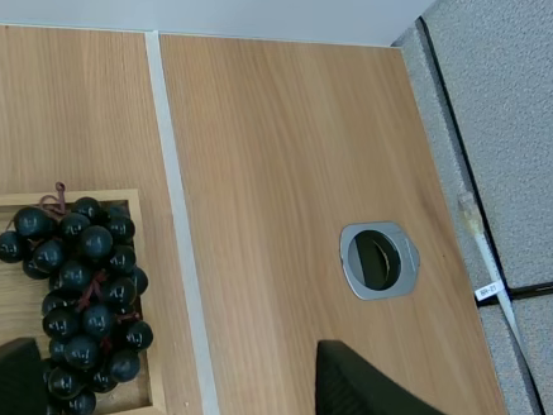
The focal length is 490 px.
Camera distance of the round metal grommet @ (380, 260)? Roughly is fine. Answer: I'd say 444mm.
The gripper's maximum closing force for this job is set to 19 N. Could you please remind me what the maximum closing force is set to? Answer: 19 N
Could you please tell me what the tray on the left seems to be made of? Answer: Light-coloured wood
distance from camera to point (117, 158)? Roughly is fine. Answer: Its depth is about 377mm.
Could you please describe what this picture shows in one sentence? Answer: A bunch of dark grapes sits in a wooden tray on a wood-grain table with a grommet hole and a pale strip running across it, with grey flooring and a cable visible to the right.
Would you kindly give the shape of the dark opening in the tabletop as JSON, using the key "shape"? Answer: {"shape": "round"}
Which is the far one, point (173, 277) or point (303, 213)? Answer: Point (303, 213) lies farther out.
